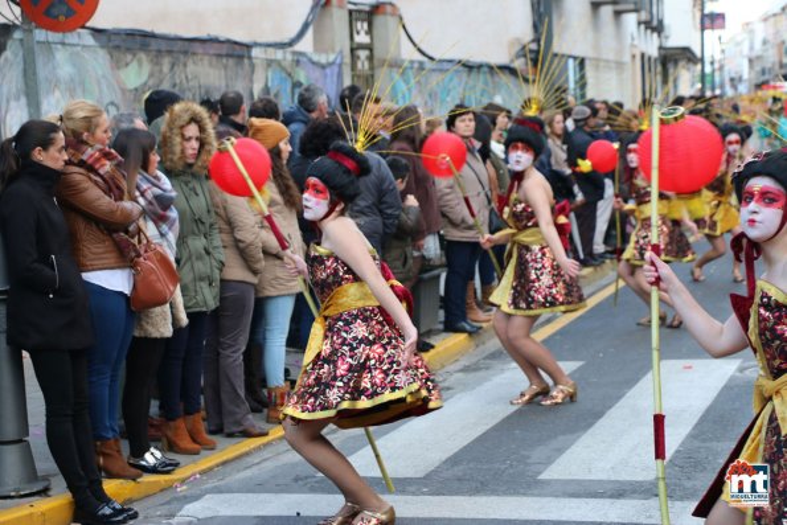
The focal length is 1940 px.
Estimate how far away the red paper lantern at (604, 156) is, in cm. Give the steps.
Opposite edges: (603, 139), (603, 174)
Real span: about 32.2 cm
Span in pixels = 174 - 139 = 35 px
Distance from the camera = focal length * real span / span in pixels = 1940 * 32.2 / 35 = 1784.8 cm
